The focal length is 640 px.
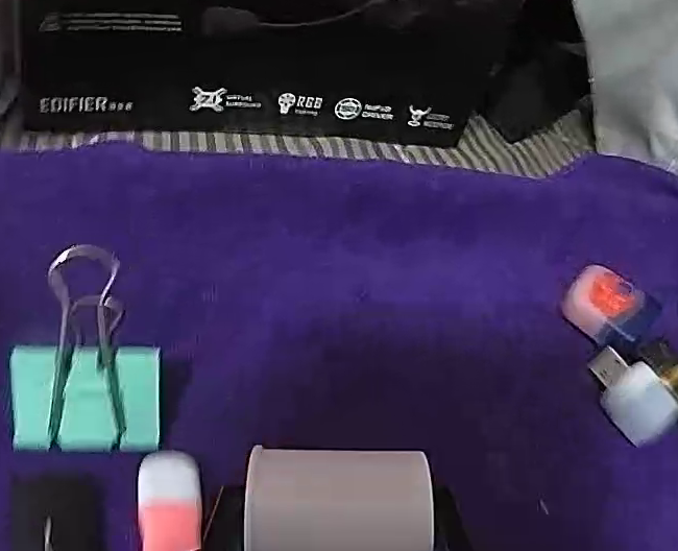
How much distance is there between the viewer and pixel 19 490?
0.142m

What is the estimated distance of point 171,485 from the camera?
152 millimetres

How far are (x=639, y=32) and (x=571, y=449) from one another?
21.2cm

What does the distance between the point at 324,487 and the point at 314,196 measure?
135 mm

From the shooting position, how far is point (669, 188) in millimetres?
271

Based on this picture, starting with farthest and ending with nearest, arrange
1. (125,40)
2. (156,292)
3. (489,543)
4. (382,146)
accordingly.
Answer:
(382,146), (125,40), (156,292), (489,543)

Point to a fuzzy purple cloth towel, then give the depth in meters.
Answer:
(345, 265), 0.228 meters

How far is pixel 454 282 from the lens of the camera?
0.240m

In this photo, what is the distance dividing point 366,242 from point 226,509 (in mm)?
139

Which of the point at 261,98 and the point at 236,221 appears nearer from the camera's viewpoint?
the point at 236,221

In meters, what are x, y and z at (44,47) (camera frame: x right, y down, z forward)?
(-0.115, -0.092, 0.223)

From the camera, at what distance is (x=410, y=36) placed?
0.263 meters

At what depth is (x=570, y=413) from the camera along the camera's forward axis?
21.4 cm

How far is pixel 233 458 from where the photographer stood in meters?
0.173

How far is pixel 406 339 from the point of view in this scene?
8.58 inches

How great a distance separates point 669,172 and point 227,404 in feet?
0.750

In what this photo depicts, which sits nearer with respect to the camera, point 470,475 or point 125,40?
point 470,475

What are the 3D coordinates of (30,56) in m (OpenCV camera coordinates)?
(-0.121, -0.089, 0.224)

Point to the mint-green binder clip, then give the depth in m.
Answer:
[85, 396], 0.160 m
